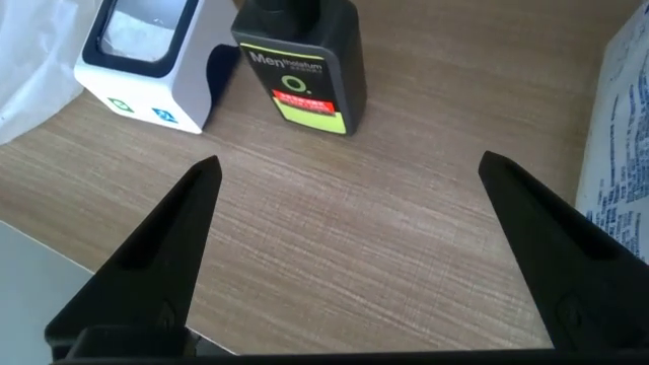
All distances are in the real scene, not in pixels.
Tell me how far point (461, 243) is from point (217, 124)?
0.693ft

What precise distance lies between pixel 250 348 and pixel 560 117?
0.264 meters

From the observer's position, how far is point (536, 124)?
0.760ft

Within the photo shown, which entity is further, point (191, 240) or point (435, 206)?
point (435, 206)

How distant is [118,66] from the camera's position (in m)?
0.247

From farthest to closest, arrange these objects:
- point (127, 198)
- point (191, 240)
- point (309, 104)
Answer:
point (127, 198) > point (309, 104) > point (191, 240)

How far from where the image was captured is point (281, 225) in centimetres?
24.3

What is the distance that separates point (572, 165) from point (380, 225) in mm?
134

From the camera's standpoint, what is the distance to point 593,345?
70mm

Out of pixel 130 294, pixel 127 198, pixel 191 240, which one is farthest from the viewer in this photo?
pixel 127 198

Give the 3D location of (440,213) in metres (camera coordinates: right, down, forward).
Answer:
(0.081, 0.022, 0.225)

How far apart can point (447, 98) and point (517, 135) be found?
0.055m

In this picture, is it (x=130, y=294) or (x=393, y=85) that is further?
(x=393, y=85)

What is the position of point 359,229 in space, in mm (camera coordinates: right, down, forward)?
(26, 34, 232)

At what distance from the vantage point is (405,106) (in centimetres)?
25.5

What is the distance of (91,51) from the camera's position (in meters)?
0.251

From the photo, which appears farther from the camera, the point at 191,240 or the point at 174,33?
the point at 174,33

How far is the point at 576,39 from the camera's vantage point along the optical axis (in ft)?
0.809

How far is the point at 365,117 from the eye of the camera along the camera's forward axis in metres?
0.259

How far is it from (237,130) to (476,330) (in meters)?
0.223

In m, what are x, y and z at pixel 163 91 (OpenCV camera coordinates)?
(-0.114, -0.065, 0.238)

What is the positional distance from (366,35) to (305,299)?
0.217 m

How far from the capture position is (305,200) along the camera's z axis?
0.246 meters
